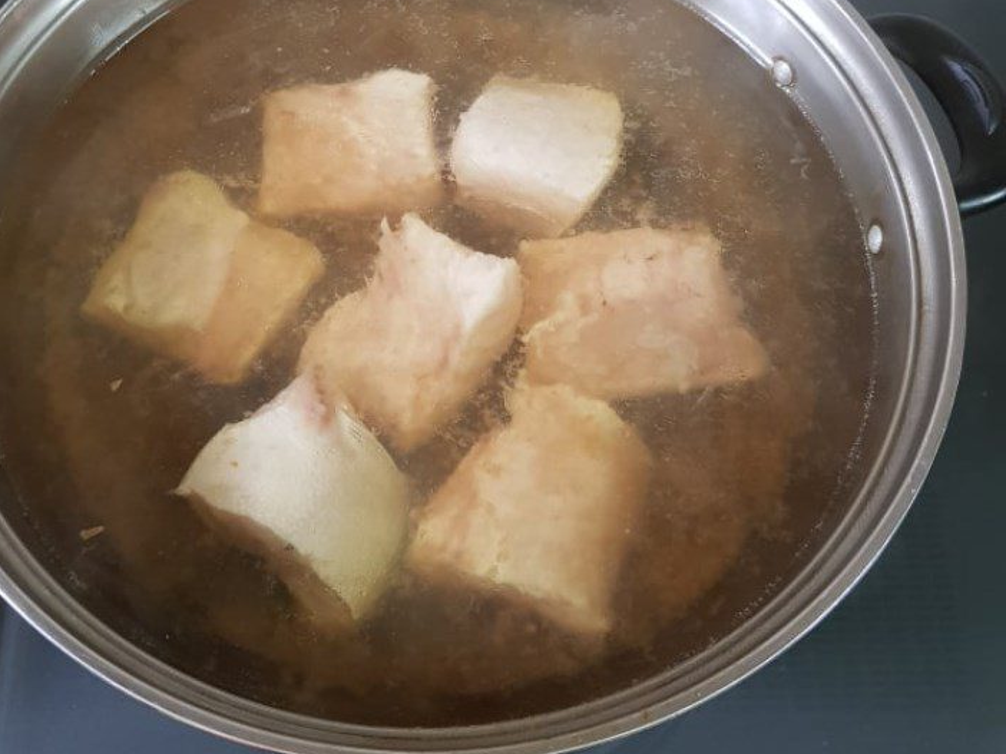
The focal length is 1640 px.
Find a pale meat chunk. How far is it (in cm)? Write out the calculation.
Location: (634, 314)
Opposite edges: (525, 297), (757, 340)
Size in the image = √((757 − 525)² + (340 − 297)²) = 236 px
True size ≈ 7.9 cm
Depth = focal length × true size / size in the image = 1640 × 7.9 / 236 = 54.9 cm
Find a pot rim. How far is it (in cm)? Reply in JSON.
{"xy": [400, 740], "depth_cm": 46.2}
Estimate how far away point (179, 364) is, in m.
0.548
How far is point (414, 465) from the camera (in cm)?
53.3
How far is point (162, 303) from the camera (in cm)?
54.9
